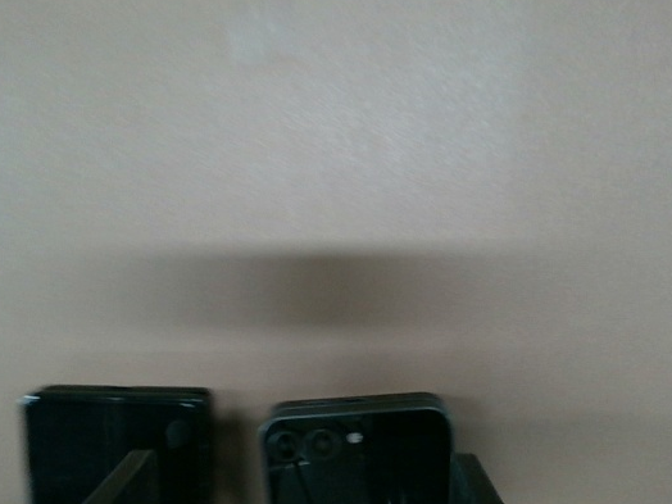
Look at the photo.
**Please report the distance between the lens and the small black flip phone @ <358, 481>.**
17.8 cm.

